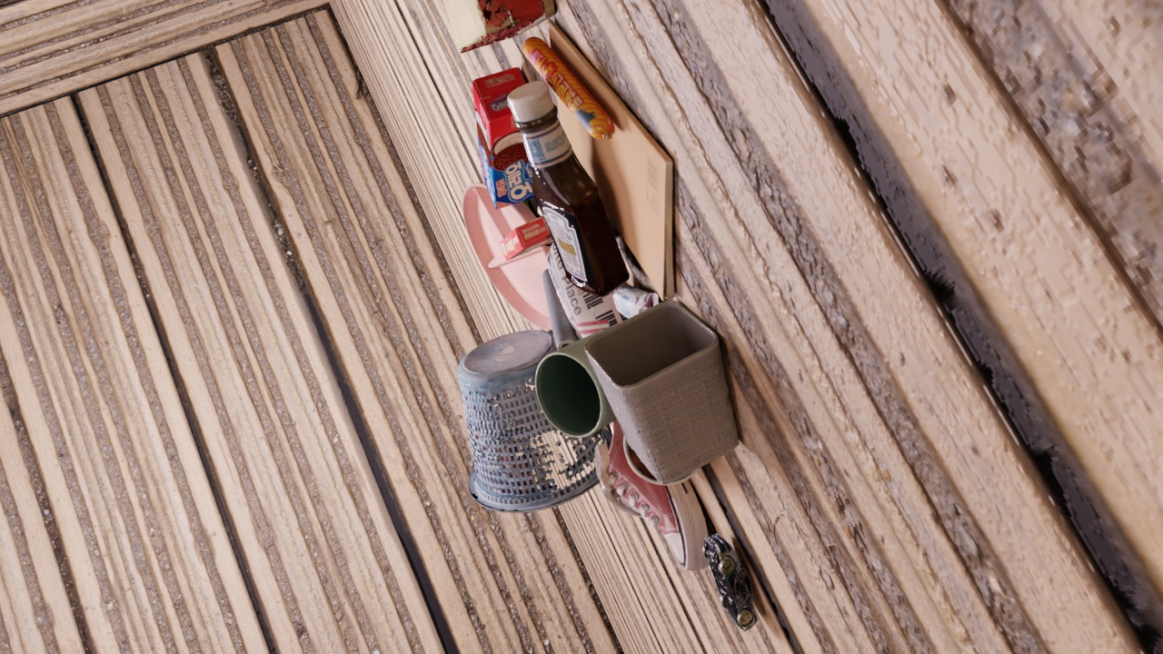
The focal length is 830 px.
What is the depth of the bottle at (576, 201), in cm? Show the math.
Opposite edges: (520, 86), (607, 295)
Real size ≈ 20.1 cm
Size in the image = √((607 − 520)² + (295 − 86)²) = 226 px
Distance from the camera = focal length × real size / size in the image = 830 × 20.1 / 226 = 73.8 cm
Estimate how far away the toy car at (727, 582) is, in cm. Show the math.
Opposite edges: (715, 533), (749, 629)
Real size ≈ 10.4 cm
Size in the image = √((749 − 715)² + (629 − 533)²) = 102 px
Distance from the camera = focal length × real size / size in the image = 830 × 10.4 / 102 = 84.6 cm
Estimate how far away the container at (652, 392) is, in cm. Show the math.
Opposite edges: (637, 314), (707, 464)
Real size ≈ 13.7 cm
Size in the image = √((707 − 637)² + (464 − 314)²) = 166 px
Distance from the camera = focal length × real size / size in the image = 830 × 13.7 / 166 = 68.5 cm
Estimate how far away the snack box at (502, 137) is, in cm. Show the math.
Opposite edges: (497, 72), (512, 204)
Real size ≈ 15.3 cm
Size in the image = √((512 − 497)² + (204 − 72)²) = 133 px
Distance from the camera = focal length × real size / size in the image = 830 × 15.3 / 133 = 95.5 cm
